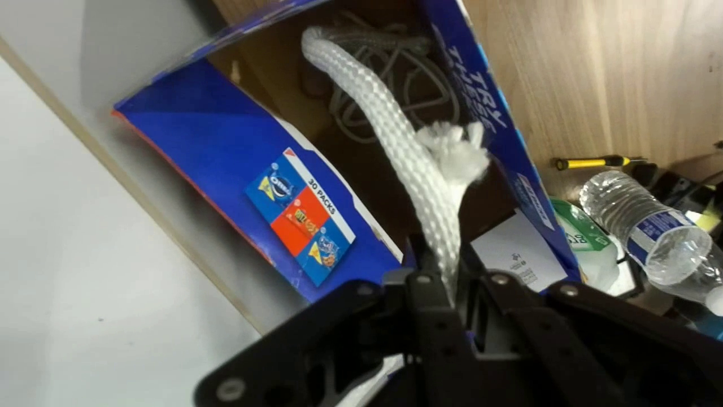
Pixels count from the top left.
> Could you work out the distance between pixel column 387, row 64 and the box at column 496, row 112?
The box at column 496, row 112 lies at a distance from pixel column 387, row 64 of about 0.215 meters.
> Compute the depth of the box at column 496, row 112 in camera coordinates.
The box at column 496, row 112 is at a depth of 0.228 meters.
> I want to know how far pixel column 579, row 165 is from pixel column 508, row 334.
The straight-line distance between pixel column 579, row 165 and pixel column 508, row 334 is 0.452 meters.
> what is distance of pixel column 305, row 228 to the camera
The estimated depth of pixel column 305, row 228 from the camera is 0.273 meters.
